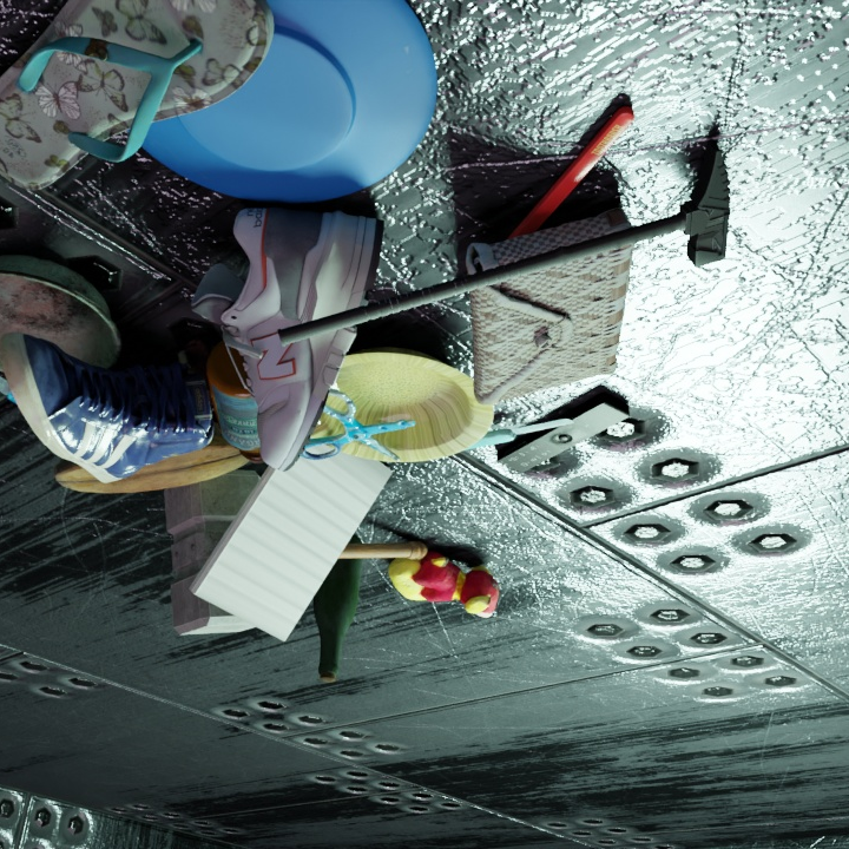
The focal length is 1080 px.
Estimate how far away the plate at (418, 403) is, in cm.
98.8
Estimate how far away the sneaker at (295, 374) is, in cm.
85.4
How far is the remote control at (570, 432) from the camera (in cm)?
104.5
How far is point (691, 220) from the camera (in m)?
0.740
